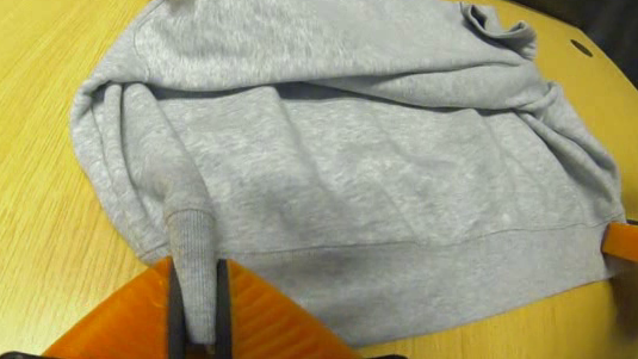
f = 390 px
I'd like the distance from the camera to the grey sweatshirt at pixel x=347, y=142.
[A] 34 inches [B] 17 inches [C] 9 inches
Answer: [C] 9 inches
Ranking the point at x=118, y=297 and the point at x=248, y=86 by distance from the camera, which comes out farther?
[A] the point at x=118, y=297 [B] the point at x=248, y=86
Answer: [B] the point at x=248, y=86
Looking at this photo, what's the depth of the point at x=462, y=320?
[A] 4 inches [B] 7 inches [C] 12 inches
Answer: [B] 7 inches
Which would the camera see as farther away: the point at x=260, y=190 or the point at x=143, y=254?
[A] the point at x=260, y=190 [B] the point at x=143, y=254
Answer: [A] the point at x=260, y=190
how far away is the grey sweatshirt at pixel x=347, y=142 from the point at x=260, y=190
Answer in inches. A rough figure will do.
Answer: 3 inches
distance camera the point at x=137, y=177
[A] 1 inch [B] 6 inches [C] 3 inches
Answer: [B] 6 inches
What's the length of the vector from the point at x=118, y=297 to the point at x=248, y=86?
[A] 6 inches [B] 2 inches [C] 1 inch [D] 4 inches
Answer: [A] 6 inches
